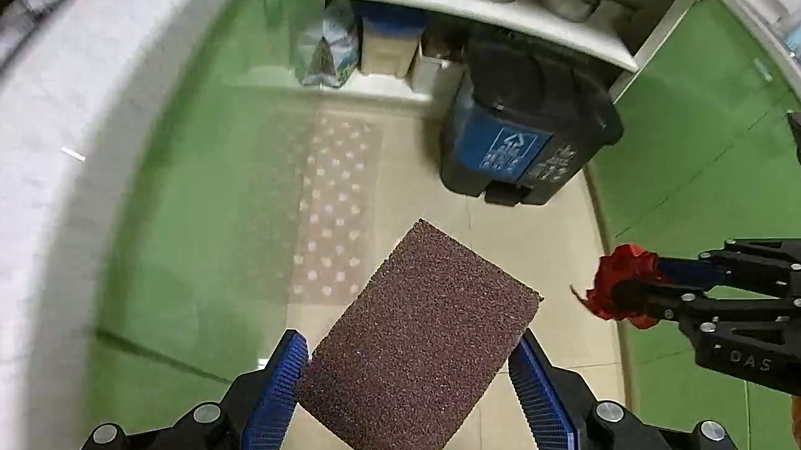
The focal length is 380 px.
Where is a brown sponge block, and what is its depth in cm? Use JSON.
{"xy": [406, 364], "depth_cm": 10.4}
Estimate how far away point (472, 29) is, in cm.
89.0
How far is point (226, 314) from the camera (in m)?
0.31
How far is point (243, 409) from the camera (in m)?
0.07
